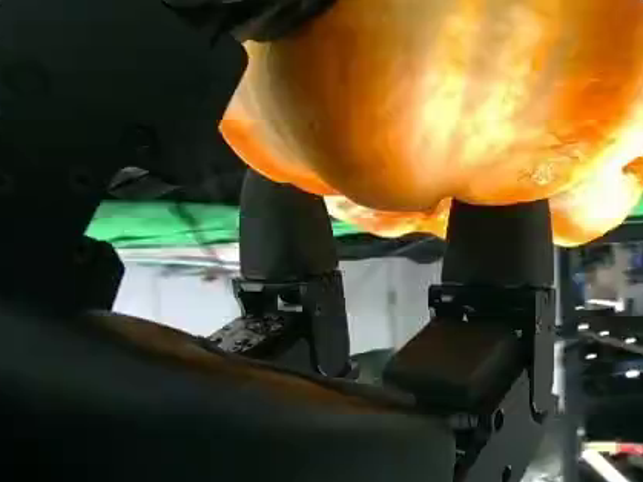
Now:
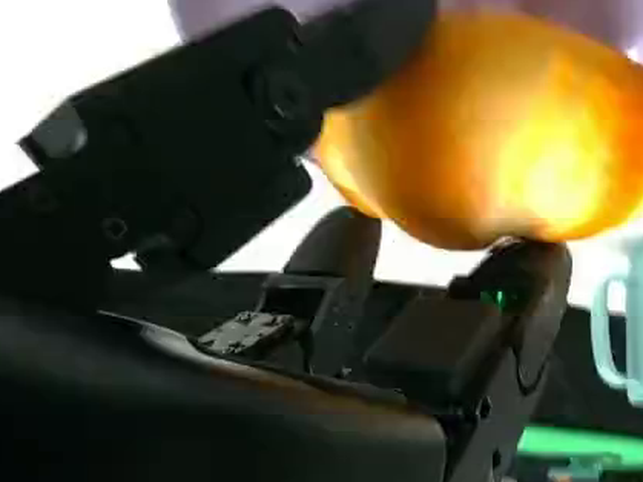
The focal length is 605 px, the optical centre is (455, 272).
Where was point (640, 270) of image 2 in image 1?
out of view
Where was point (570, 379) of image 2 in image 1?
out of view
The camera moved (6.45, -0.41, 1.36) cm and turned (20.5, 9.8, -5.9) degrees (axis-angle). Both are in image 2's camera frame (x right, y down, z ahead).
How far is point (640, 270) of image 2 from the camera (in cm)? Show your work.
Same point in image 1: out of view, so can't triangulate
Depth ≈ 36.7 cm
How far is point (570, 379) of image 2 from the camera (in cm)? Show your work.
Same point in image 1: out of view, so can't triangulate
Depth ≈ 80.8 cm
